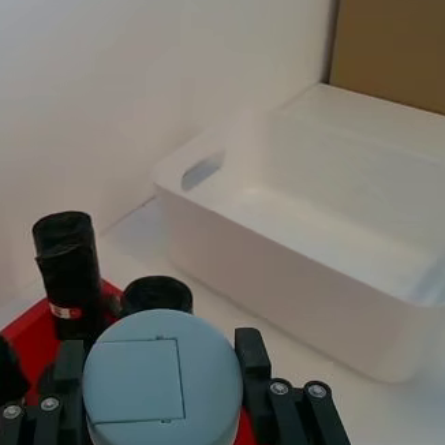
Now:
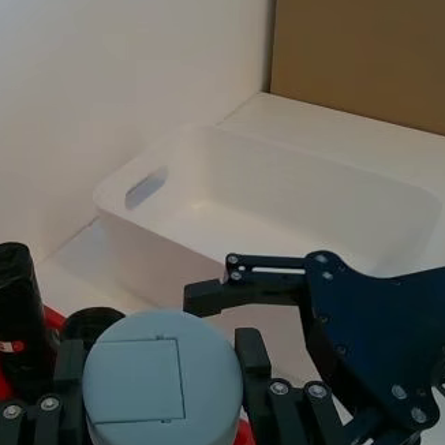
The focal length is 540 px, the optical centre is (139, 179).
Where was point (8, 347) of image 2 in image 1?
[66, 313]
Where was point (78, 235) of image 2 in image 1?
[132, 214]
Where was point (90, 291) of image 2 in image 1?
[143, 269]
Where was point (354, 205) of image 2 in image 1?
[417, 197]
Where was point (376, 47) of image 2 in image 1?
out of view
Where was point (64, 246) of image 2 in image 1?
[118, 224]
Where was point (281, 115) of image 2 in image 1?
[341, 106]
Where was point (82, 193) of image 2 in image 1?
[138, 172]
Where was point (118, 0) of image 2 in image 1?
out of view
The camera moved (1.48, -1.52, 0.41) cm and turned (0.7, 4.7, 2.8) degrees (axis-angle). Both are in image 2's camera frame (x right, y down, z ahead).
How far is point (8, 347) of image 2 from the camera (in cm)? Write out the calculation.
In image 1: (66, 313)
Lens distortion: small
Without the rotation = (66, 313) rotated by (-0.7, -4.7, -2.8) degrees = (27, 327)
Parallax in y = 327 − 347 = -20 px
Pixels from centre = 327 − 179 = 148 px
Depth = (focal length × move down − pixels from centre × move ahead) ÷ parallax = (540 × (-1.52) − 148 × 0.41) ÷ (-20) = (-820.8 − 60.68) ÷ (-20) = -881.48 ÷ (-20) = 44.1 cm
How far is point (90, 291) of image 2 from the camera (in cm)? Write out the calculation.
In image 1: (143, 269)
Lens distortion: small
Without the rotation = (143, 269) rotated by (-0.7, -4.7, -2.8) degrees = (103, 277)
Parallax in y = 277 − 291 = -14 px
Pixels from centre = 277 − 179 = 98 px
Depth = (focal length × move down − pixels from centre × move ahead) ÷ parallax = (540 × (-1.52) − 98 × 0.41) ÷ (-14) = (-820.8 − 40.18) ÷ (-14) = -860.98 ÷ (-14) = 61.5 cm
